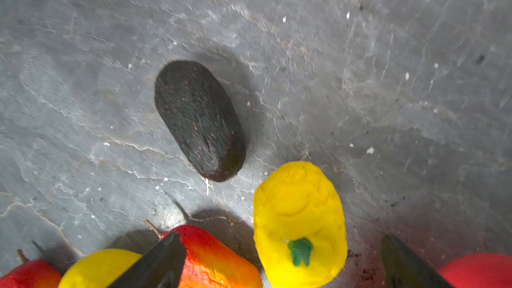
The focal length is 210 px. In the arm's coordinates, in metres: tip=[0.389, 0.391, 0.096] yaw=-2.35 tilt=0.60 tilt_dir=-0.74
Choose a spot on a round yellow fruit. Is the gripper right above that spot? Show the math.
Round yellow fruit: at (300, 234)
Going straight down, the gripper lands at: (286, 222)
Error right in the picture ≈ 0.007 m
Error up in the picture ≈ -0.006 m
Picture right, in the arm's axes = (cos(yaw), sin(yaw)) = (cos(-2.35), sin(-2.35)) = (-0.703, -0.711)
Picture up, in the arm's axes = (-sin(yaw), cos(yaw)) = (0.711, -0.703)
Move = error right · picture right + error up · picture up = 0.007 · (-0.703, -0.711) + (-0.006) · (0.711, -0.703) = (-0.009, -0.001) m
Target = tip + move = (0.389, 0.391) + (-0.009, -0.001) = (0.380, 0.390) m
Length of the move = √((-0.009)² + (-0.001)²) = 0.009 m
Lined up (within 0.02 m)? 0.009 < 0.02, so yes
